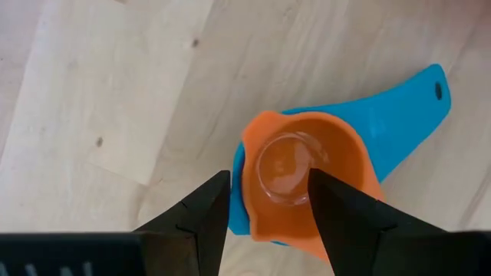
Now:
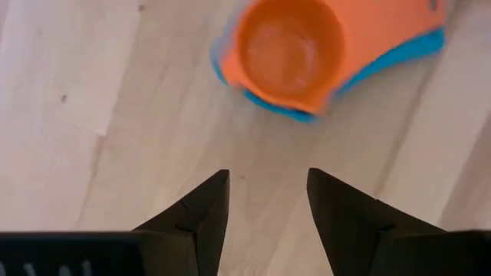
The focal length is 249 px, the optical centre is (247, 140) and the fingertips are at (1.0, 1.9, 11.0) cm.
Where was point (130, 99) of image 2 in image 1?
[178, 146]
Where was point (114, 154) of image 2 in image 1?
[155, 207]
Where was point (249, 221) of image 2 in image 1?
out of view
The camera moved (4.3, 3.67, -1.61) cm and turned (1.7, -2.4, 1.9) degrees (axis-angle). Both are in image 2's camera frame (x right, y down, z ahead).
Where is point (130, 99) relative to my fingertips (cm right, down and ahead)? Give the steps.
Same point in image 1: (178, 146)
Lens distortion: small
Corrected for the turn = (178, 146) rotated by (-1.7, 2.4, -1.9) degrees = (189, 155)
Parallax in x = 189 - 130 = 59 px
Pixels from centre = 189 - 247 = -58 px
Depth = (focal length × move right - pixels from centre × move ahead) / parallax = (249 × 4.3 - (-58) × (-1.61)) / 59 = (1070.7 - 93.38) / 59 = 977.32 / 59 = 16.6 cm
Right of the camera = (x - centre x) × depth / focal length = (130 - 247) × 16.6 / 249 = -7.8 cm
Down from the camera = (y - centre y) × depth / focal length = (99 - 140) × 16.6 / 249 = -2.7 cm
Offset = (right, down, depth) - fingertips = (-7.8, -2.7, 16.6) - (1.0, 1.9, 11.0) = (-8.8, -4.6, 5.6) cm
Between the fingers? no
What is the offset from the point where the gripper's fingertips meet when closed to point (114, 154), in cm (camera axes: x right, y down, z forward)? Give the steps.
Same point in image 1: (155, 207)
Lens distortion: small
Corrected for the turn = (155, 207) rotated by (-1.7, 2.4, -1.9) degrees = (168, 217)
Parallax in y = 217 - 154 = 63 px
Pixels from centre = 217 - 140 = 77 px
Depth = (focal length × move down - pixels from centre × move ahead) / parallax = (249 × 3.67 - 77 × (-1.61)) / 63 = (913.83 - (-123.97)) / 63 = 1037.8 / 63 = 16.5 cm
Right of the camera = (x - centre x) × depth / focal length = (114 - 247) × 16.5 / 249 = -8.8 cm
Down from the camera = (y - centre y) × depth / focal length = (154 - 140) × 16.5 / 249 = 0.9 cm
Offset = (right, down, depth) - fingertips = (-8.8, 0.9, 16.5) - (1.0, 1.9, 11.0) = (-9.8, -1.0, 5.5) cm
Between the fingers? no
